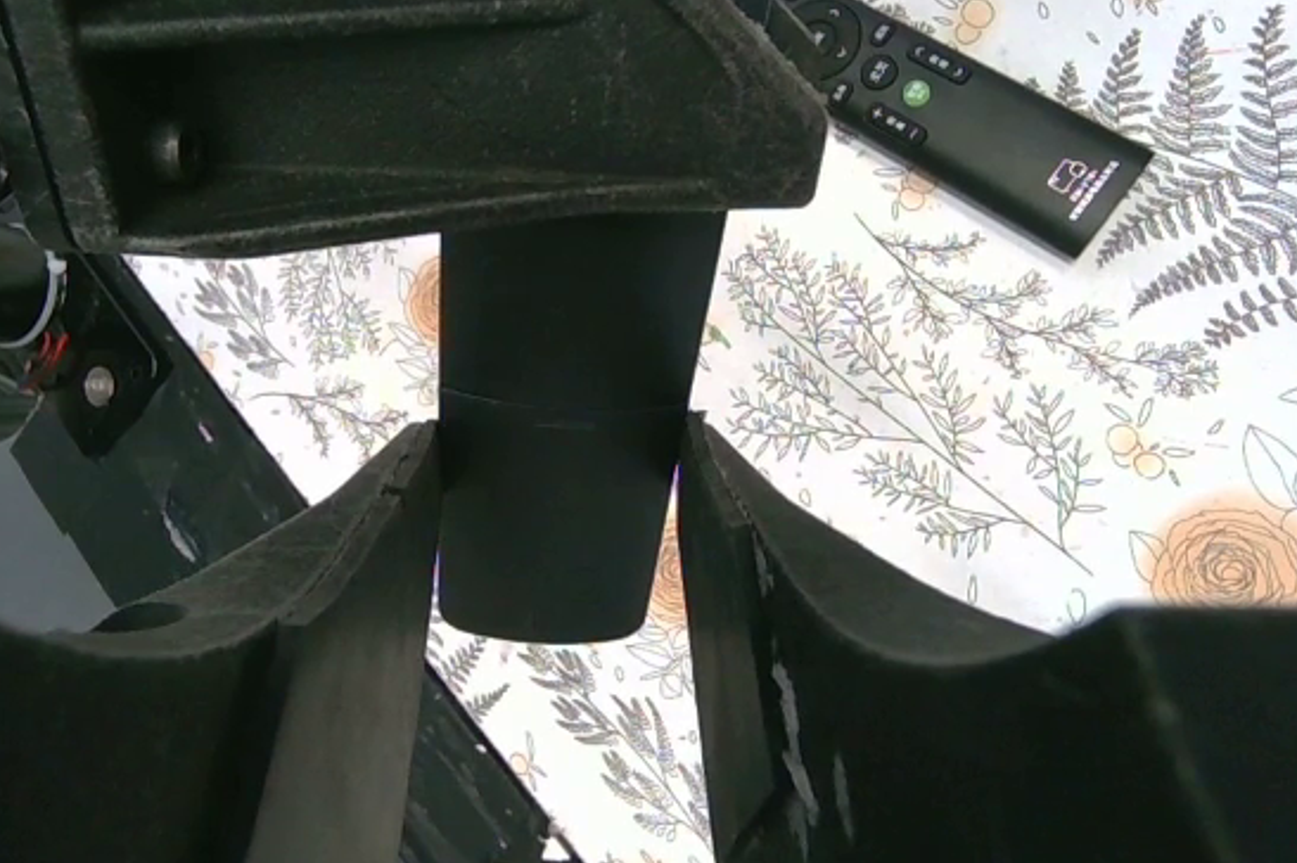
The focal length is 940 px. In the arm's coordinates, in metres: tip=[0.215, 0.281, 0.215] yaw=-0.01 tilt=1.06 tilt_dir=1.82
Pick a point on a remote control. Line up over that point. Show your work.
Remote control: pixel (1025, 157)
Going straight down, the gripper lands at: (561, 443)
Offset right in the picture ≈ 0.076 m
Offset up in the picture ≈ 0.090 m
Picture right, in the arm's axes = (cos(yaw), sin(yaw)) = (cos(-0.01), sin(-0.01)) = (1.000, -0.010)
Picture up, in the arm's axes = (-sin(yaw), cos(yaw)) = (0.010, 1.000)
Move = offset right * picture right + offset up * picture up = 0.076 * (1.000, -0.010) + 0.090 * (0.010, 1.000) = (0.077, 0.089) m
Target = tip + move = (0.215, 0.281) + (0.077, 0.089) = (0.292, 0.370) m
Distance to move = sqrt(0.077^2 + 0.089^2) = 0.118 m
Lined up before moving (within 0.02 m)? 0.118 >= 0.02, so no
